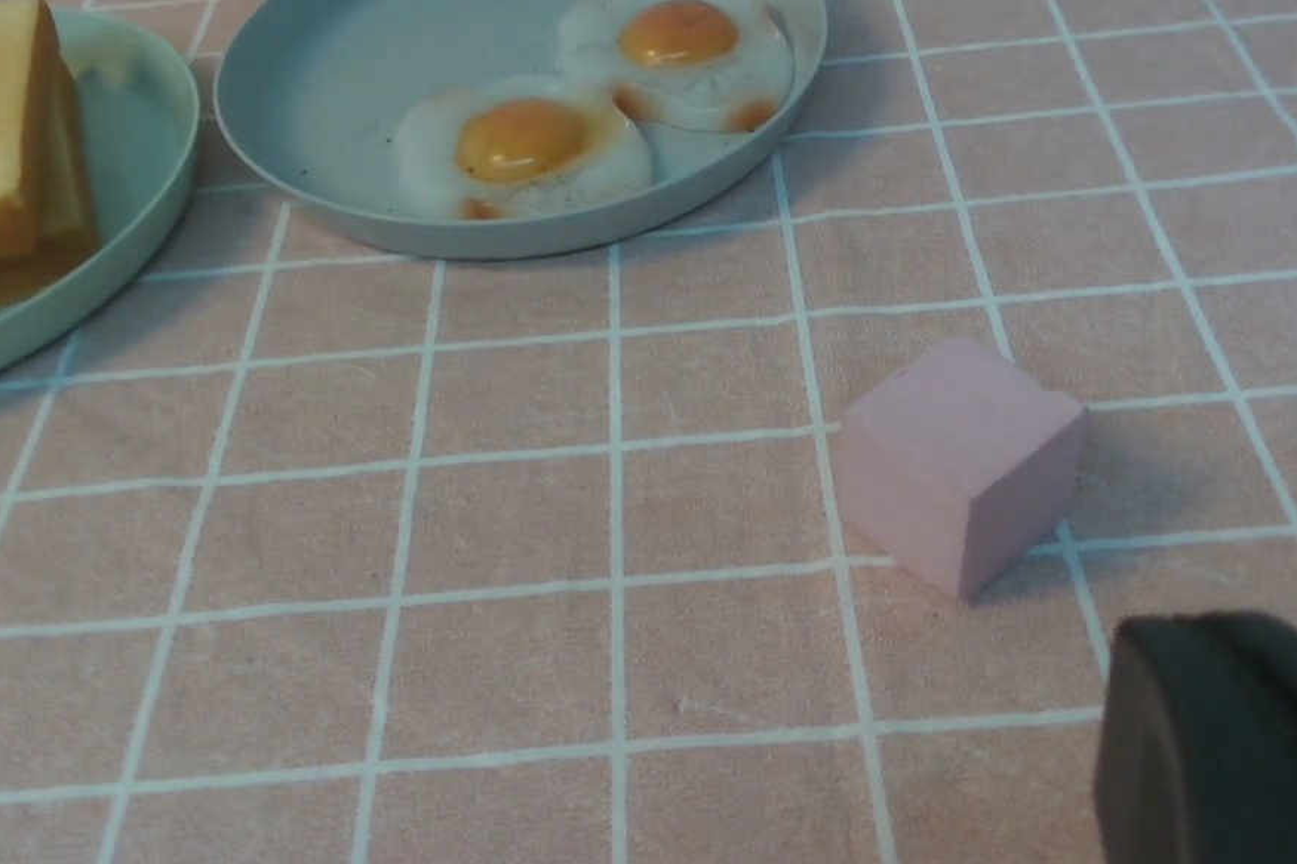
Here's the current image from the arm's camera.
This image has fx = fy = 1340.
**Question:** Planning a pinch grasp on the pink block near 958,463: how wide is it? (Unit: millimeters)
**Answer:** 49 millimeters

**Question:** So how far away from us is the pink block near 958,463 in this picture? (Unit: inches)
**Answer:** 10.1 inches

